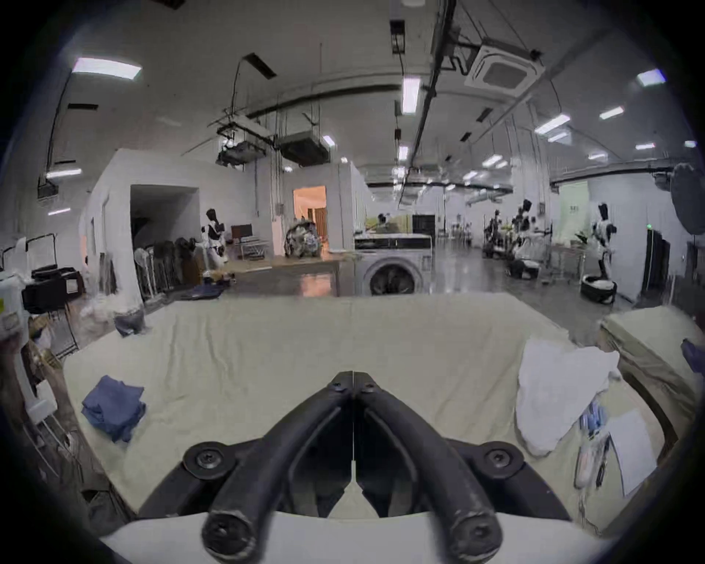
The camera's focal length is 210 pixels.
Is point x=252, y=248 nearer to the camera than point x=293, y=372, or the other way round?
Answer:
point x=293, y=372
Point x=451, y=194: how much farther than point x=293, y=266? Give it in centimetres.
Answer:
574
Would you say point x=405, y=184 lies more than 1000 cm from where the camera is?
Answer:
no
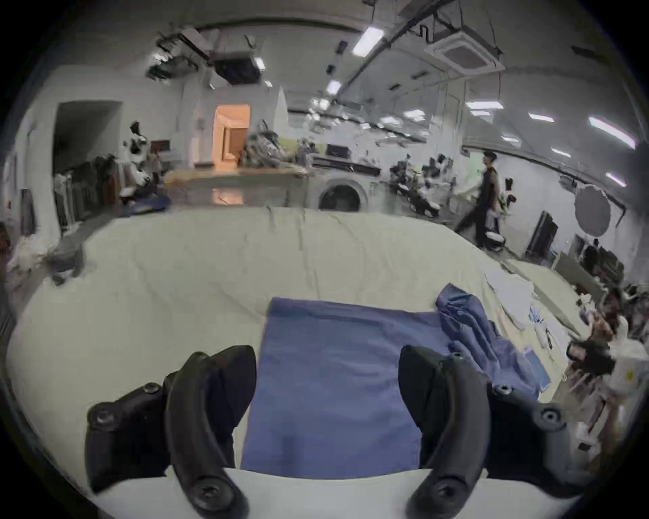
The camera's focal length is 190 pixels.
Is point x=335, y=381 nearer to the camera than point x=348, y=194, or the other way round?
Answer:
point x=335, y=381
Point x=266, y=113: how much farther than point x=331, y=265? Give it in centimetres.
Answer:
403
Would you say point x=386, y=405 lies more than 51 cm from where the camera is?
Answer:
no
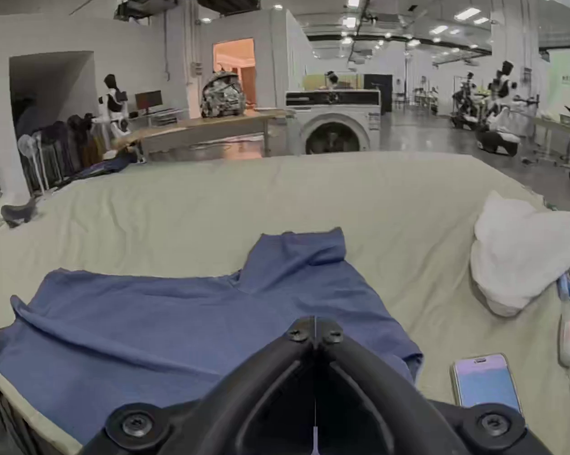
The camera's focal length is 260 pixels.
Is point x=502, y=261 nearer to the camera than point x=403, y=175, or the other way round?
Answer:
point x=502, y=261
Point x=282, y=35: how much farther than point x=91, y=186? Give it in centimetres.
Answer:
411
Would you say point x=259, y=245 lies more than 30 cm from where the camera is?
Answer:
yes
